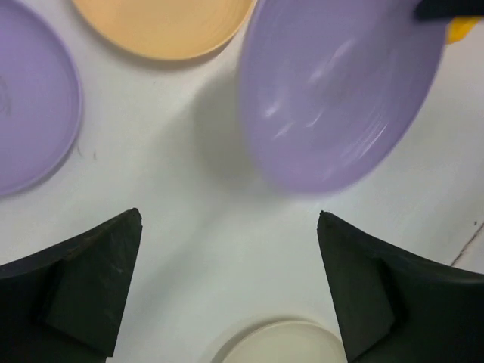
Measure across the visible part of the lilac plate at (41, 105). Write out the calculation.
True span ≈ 16.0 cm
Edges: (40, 19), (40, 180)
Span in pixels = 180 - 19 = 161 px
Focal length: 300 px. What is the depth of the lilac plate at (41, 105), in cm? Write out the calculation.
Distance from the camera = focal length · true span / span in pixels = 300 · 16.0 / 161 = 29.8 cm
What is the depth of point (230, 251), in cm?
36.0
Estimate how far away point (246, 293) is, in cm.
36.9
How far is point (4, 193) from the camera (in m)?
0.293
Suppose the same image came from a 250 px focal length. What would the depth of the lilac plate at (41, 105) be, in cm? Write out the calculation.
Distance from the camera = focal length · true span / span in pixels = 250 · 16.0 / 161 = 24.8 cm
